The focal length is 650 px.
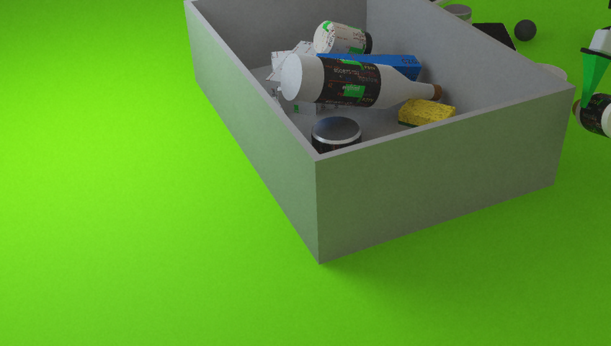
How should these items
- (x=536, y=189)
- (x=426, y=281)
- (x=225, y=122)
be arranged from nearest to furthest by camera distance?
(x=426, y=281), (x=536, y=189), (x=225, y=122)

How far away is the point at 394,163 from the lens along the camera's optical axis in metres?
0.836

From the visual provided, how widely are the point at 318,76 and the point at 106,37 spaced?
2.361ft

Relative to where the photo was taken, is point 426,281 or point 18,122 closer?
point 426,281

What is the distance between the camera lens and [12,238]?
3.109ft

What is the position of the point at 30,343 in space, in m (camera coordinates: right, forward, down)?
(-0.334, 0.788, 0.207)

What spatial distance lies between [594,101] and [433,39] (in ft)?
1.144

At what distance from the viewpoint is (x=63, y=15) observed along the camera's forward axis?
165.0 centimetres

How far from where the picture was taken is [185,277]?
87.0 centimetres

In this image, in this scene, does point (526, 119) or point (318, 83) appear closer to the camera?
point (526, 119)

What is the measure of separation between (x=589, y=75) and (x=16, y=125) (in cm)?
98.9

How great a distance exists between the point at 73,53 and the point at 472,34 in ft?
2.916

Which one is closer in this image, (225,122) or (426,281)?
(426,281)

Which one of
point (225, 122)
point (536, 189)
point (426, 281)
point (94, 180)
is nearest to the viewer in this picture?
point (426, 281)

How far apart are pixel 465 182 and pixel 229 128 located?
1.465 feet

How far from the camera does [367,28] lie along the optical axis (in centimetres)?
141.6

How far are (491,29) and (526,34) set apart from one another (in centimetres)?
9.0

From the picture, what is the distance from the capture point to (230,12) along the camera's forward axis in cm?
127.0

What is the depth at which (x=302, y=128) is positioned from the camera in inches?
45.58

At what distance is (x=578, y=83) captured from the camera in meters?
1.256

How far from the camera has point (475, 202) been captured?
37.27 inches

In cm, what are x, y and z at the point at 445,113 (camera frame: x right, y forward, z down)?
(24.3, 112.5, -10.3)

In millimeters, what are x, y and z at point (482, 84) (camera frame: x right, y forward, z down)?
(295, 1084, -147)
